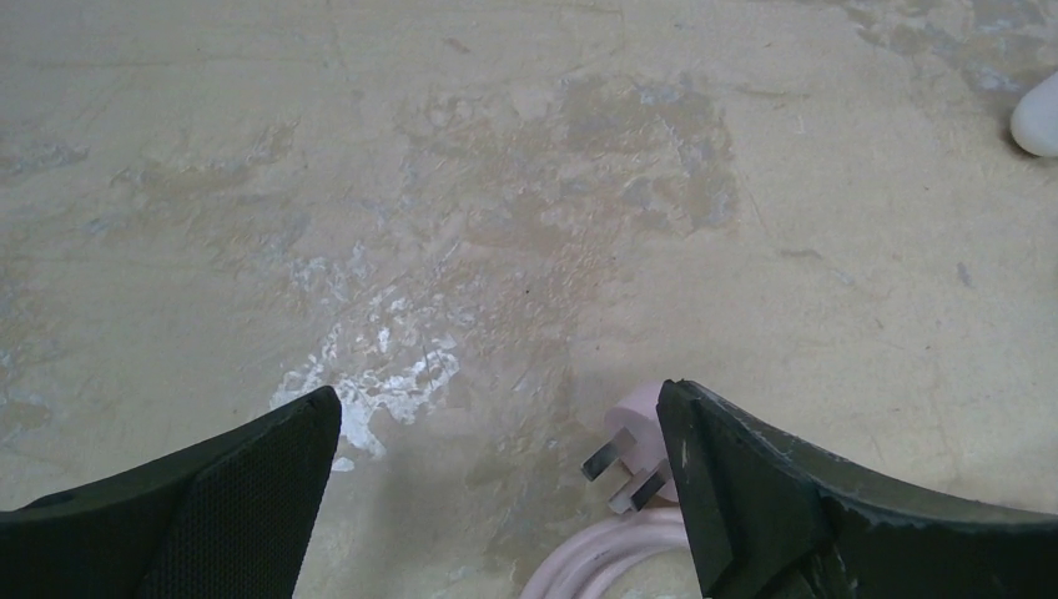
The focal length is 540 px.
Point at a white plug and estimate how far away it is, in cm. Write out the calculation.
Position in the image: (633, 448)
Opposite edges: (618, 403), (633, 510)
Apparent size = sqrt((633 - 618)**2 + (510 - 403)**2) = 108 px
True size ~ 3.4 cm
Depth = focal length * true size / apparent size = 540 * 3.4 / 108 = 17.0 cm
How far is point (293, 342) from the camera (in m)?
0.197
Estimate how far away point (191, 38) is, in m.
0.236
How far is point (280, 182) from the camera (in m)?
0.216
